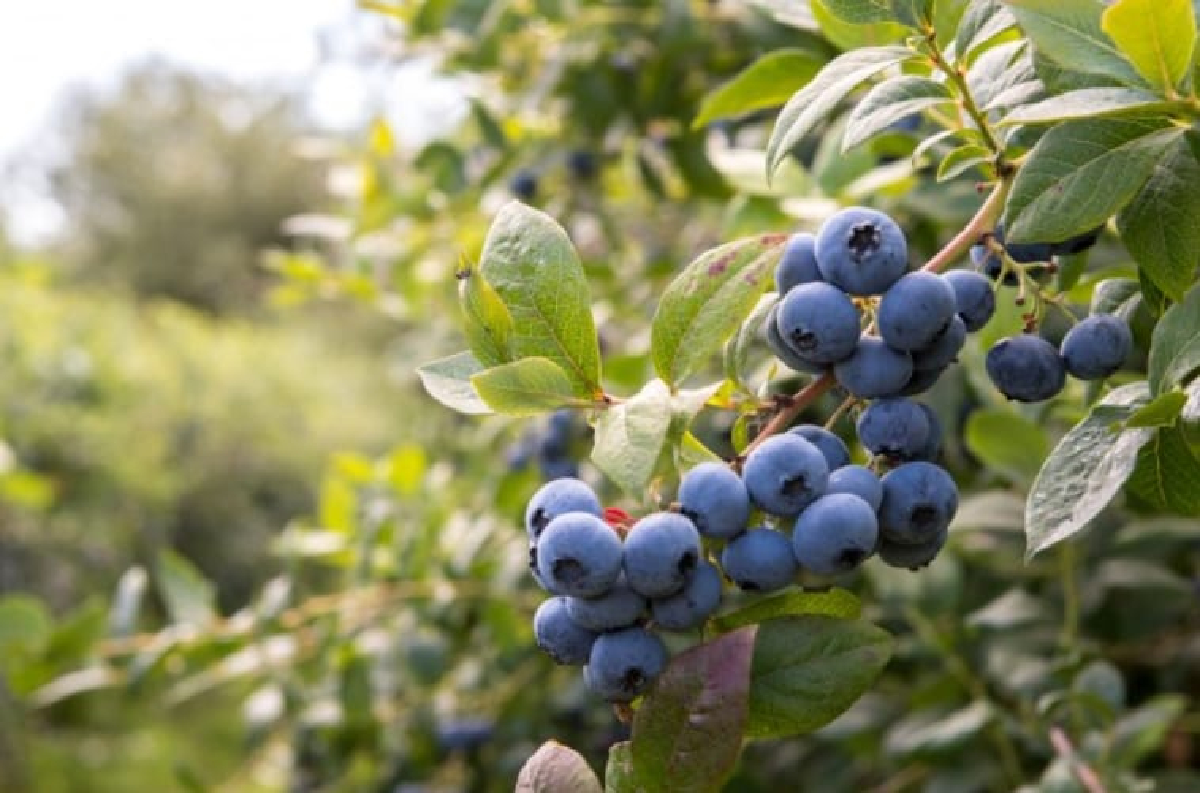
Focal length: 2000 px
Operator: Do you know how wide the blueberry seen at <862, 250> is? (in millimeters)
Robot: My estimate is 16 millimeters.
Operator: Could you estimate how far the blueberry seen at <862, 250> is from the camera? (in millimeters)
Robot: Approximately 329 millimeters.
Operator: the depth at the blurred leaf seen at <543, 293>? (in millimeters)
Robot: Estimated at 350 millimeters.
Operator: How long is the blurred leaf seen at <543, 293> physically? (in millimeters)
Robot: Probably 37 millimeters.
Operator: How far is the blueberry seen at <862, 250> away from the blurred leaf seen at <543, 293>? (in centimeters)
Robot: It comes to 5.7 centimeters.
